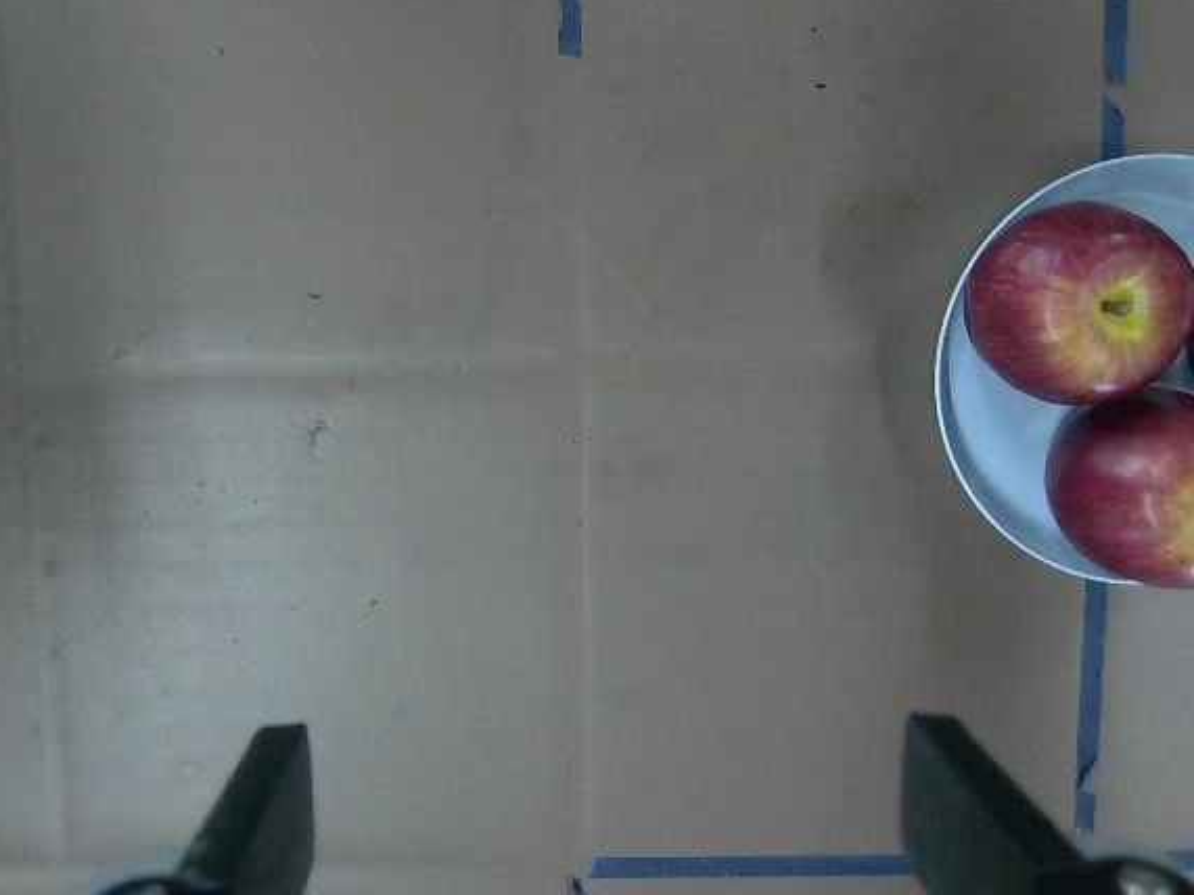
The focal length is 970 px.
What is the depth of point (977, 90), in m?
0.421
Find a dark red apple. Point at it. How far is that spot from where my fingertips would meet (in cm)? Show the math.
Where the fingertips would meet: pixel (601, 745), depth ≈ 16.0 cm
Dark red apple: pixel (1080, 297), depth ≈ 35.8 cm
Ahead = object depth - fingertip depth = 35.8 - 16.0 = 19.8 cm
Right of the fingertips ≈ 19.2 cm
Down from the fingertips ≈ -9.4 cm
Distance = √(ahead² + right² + down²) = √(19.8² + 19.2² + (-9.4)²) = 29.1 cm
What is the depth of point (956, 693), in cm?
44.8
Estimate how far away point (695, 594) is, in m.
0.445
